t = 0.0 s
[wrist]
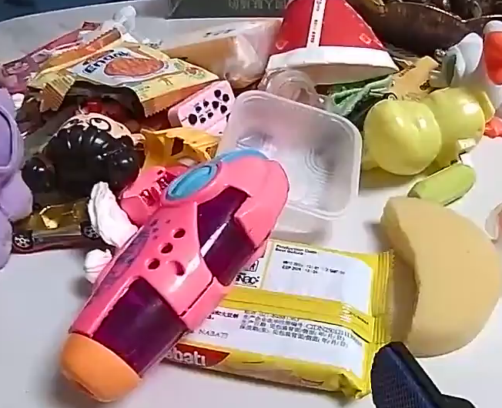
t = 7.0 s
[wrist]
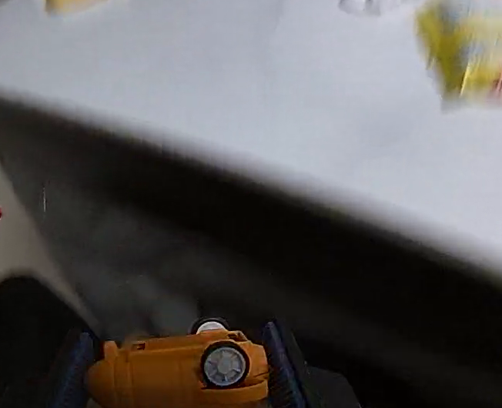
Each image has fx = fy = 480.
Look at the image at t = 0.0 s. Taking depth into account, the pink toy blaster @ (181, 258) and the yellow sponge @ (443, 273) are 120 millimetres apart.
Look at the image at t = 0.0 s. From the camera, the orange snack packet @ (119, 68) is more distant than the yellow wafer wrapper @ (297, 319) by 98 millimetres.
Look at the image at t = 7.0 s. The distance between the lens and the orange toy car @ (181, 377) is 104 millimetres.
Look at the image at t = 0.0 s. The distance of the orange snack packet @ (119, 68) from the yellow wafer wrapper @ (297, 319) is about 193 millimetres.
